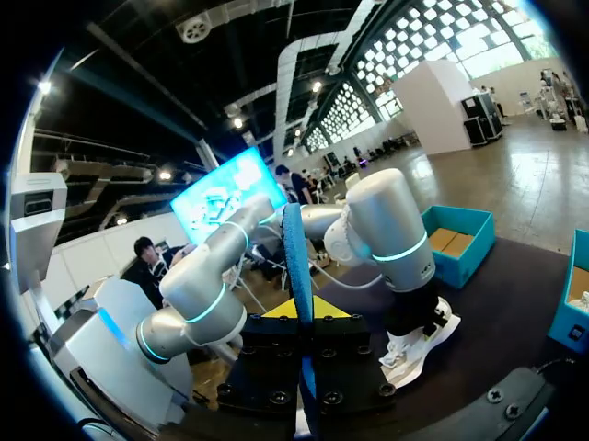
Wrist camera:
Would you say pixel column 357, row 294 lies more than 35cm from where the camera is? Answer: Yes
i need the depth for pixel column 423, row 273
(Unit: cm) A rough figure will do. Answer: The depth is 26cm.
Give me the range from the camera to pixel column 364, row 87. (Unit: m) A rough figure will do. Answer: About 5.76m.
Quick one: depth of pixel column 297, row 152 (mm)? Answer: It's 7052mm away.
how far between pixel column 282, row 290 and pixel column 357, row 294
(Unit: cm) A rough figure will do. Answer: Roughly 231cm in a straight line.
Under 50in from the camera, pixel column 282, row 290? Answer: No
